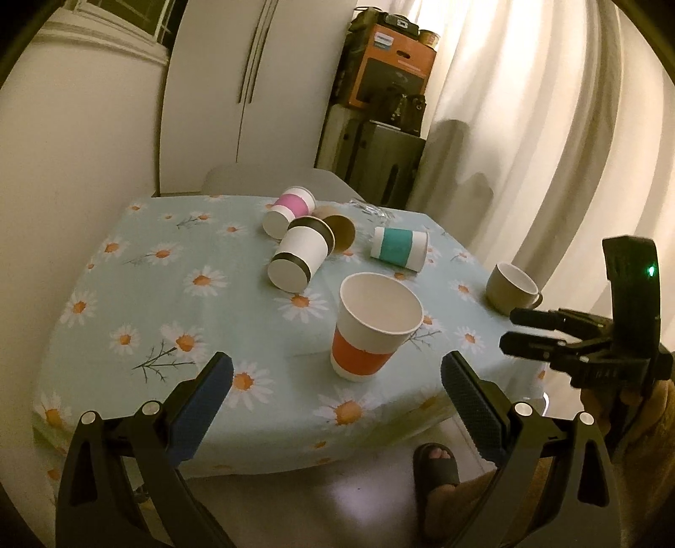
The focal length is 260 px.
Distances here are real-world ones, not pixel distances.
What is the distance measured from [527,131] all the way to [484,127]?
0.219 meters

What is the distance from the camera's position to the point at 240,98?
44.83 inches

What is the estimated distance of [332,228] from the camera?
0.420 metres

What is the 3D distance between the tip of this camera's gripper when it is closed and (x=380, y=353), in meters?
0.093

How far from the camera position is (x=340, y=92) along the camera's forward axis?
1244 mm

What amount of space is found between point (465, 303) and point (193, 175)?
5.278ft

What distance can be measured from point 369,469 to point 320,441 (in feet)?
1.430

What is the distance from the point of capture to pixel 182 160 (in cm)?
124.0

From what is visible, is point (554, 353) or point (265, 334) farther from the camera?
point (265, 334)

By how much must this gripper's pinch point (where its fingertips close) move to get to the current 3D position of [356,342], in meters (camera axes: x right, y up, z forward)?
(0.014, -0.015, 0.078)

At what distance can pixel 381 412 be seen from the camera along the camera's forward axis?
238 mm

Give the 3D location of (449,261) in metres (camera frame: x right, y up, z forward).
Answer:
(0.237, 0.045, 0.527)

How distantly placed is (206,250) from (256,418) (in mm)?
270

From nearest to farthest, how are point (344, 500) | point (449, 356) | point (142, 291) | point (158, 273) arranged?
point (449, 356), point (142, 291), point (158, 273), point (344, 500)

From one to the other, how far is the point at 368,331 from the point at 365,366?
5.3 cm

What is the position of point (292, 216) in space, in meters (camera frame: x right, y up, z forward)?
(-0.078, 0.107, 0.411)

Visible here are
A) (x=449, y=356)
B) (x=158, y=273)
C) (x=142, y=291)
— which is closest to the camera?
(x=449, y=356)

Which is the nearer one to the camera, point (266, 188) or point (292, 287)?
point (292, 287)

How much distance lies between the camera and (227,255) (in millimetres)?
365

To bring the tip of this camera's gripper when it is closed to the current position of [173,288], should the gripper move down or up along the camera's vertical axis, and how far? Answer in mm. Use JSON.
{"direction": "up", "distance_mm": 27}

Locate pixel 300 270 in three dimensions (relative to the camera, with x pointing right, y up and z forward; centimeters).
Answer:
(-4.6, 1.4, 30.6)

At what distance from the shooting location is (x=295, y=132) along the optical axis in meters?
1.394

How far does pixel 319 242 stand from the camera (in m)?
0.345

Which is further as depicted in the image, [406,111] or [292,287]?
[406,111]

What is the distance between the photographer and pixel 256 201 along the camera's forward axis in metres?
0.535

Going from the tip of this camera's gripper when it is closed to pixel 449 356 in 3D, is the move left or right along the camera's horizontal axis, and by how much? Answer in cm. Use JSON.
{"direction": "right", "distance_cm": 4.8}

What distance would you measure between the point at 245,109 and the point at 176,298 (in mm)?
1418
